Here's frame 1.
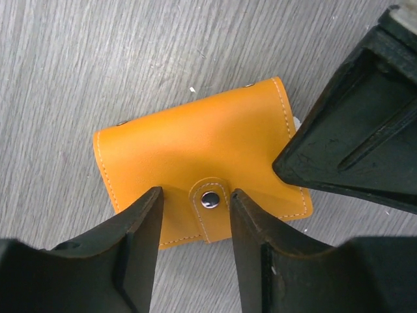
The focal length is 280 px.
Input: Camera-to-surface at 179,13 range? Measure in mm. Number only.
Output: 152
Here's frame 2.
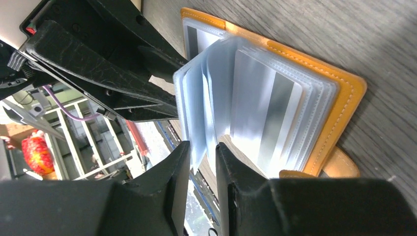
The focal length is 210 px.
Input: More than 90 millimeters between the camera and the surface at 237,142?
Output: yes
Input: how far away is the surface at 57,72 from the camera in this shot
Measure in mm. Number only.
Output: 139
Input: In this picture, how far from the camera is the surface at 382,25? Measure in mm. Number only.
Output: 79
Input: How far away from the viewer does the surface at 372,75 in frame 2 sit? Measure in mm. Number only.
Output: 89
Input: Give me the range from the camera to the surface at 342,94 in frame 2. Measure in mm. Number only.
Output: 97
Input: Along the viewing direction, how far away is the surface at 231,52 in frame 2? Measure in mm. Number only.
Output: 140
